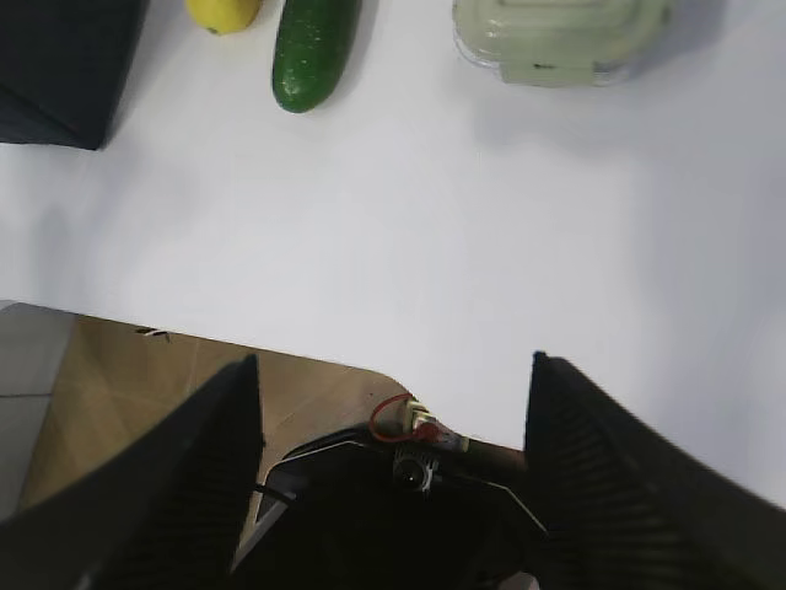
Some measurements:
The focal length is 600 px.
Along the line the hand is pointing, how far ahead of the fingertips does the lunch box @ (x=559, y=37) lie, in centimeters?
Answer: 20.4 centimeters in the pointing direction.
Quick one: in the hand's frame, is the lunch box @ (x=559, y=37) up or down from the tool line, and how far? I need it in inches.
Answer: The up/down move of the end effector in its own frame that lines it up with the lunch box @ (x=559, y=37) is 2.2 inches up.
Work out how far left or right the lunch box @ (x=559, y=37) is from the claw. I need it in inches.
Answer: Roughly 3.3 inches right for the lunch box @ (x=559, y=37).
